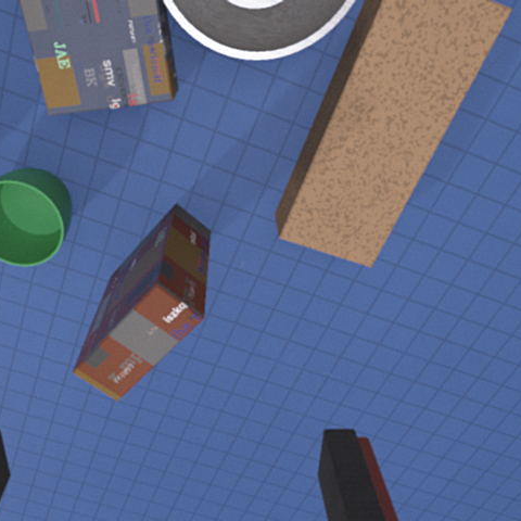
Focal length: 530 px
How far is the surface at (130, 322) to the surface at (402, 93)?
0.148 metres.
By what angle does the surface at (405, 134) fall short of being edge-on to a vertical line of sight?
90°.
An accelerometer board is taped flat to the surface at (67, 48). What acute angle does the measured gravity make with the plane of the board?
90°.
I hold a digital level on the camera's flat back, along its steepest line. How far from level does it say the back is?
28°.
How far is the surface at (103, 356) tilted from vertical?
90°.
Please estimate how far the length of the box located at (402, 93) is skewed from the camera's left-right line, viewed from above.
69°.
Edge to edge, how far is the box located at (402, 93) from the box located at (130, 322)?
0.035 metres.
